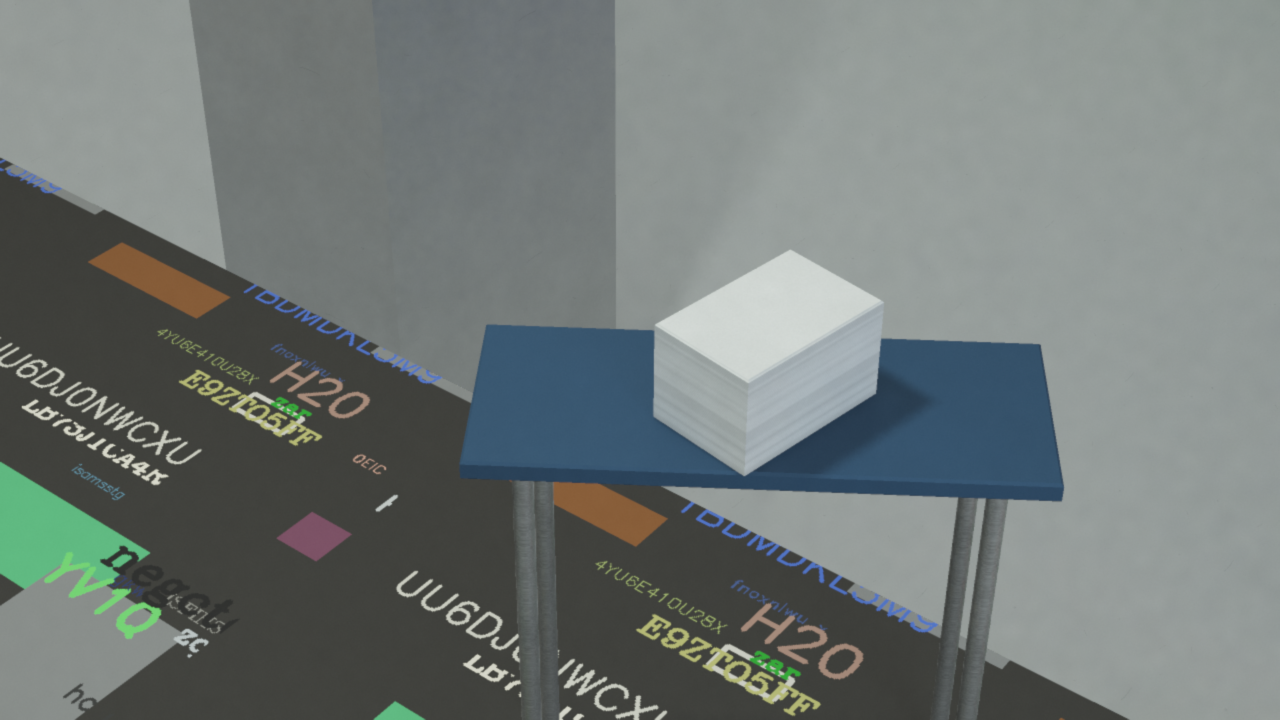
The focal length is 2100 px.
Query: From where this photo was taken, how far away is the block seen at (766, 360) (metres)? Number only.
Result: 0.69
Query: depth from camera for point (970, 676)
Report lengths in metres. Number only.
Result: 0.76
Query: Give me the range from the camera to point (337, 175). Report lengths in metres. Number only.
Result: 1.71
